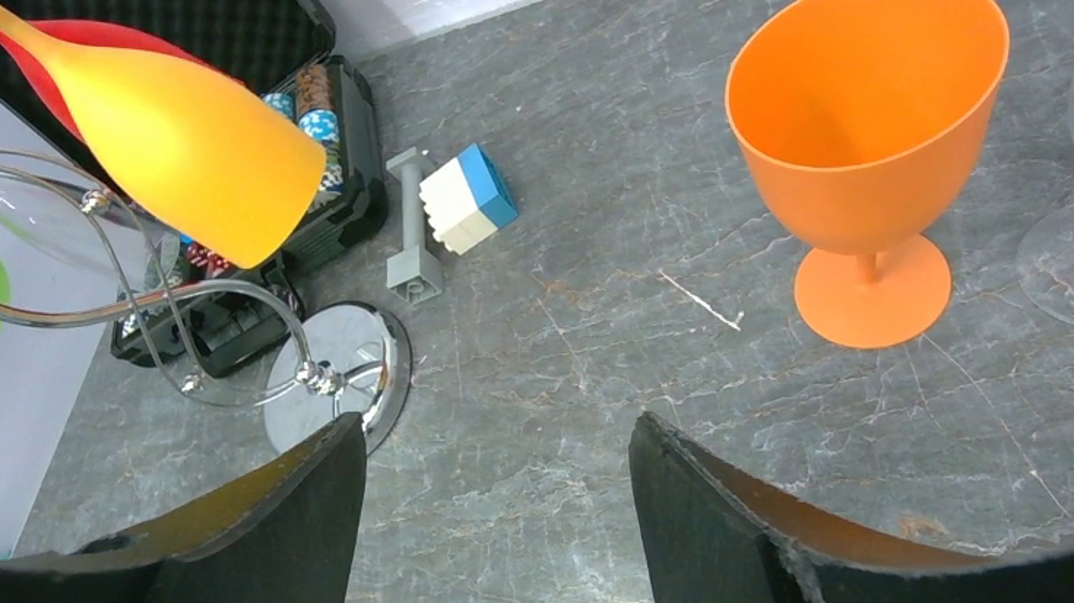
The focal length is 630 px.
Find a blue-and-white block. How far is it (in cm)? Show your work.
Position in the image: (466, 197)
Edges: (430, 223), (500, 178)
Span in the image = √((500 − 430)² + (223 − 178)²) = 83 px
True span ≈ 6.4 cm
Depth = focal length × true span / span in the image = 630 × 6.4 / 83 = 48.6 cm
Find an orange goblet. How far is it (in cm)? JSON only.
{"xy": [865, 76], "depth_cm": 25.3}
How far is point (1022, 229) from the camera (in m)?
0.315
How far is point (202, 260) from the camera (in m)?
0.617
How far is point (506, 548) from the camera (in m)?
0.394
